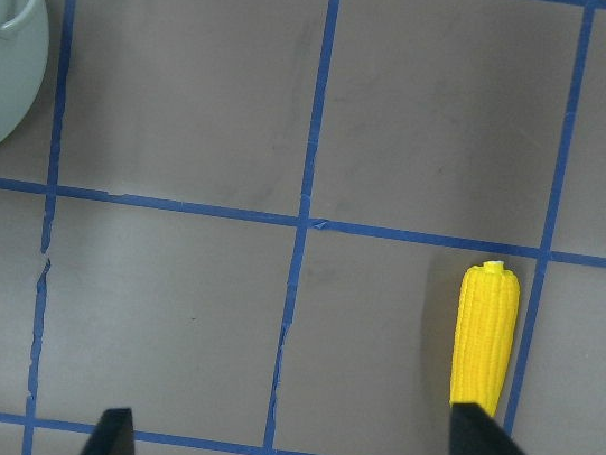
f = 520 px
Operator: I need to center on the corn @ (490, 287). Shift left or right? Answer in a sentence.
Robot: To bring the tool in line with the corn @ (490, 287), nudge it right.
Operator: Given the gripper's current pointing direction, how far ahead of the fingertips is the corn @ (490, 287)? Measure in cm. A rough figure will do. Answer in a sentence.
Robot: Along the tool axis, the corn @ (490, 287) sits beyond the tool tip by 30 cm.
